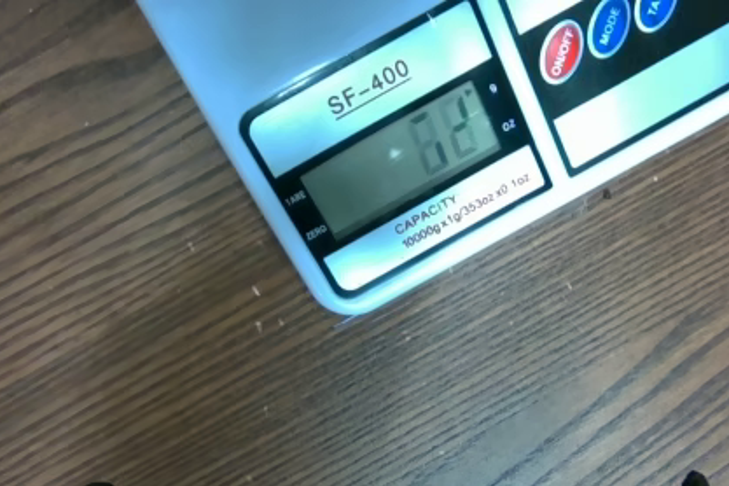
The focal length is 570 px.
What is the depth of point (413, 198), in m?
0.154
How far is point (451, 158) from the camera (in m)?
0.152
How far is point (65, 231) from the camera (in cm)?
16.2
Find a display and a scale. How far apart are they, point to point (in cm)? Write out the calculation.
Display: at (397, 163), depth: about 15.0 cm
Scale: at (422, 119), depth: about 14.8 cm
Offset in the image plane: about 1.3 cm
Depth offset = 15.0 - 14.8 = 0.2 cm
Straight-line distance = sqrt(offset in the image plane^2 + depth offset^2) = sqrt(1.3^2 + 0.2^2) = 1.3 cm
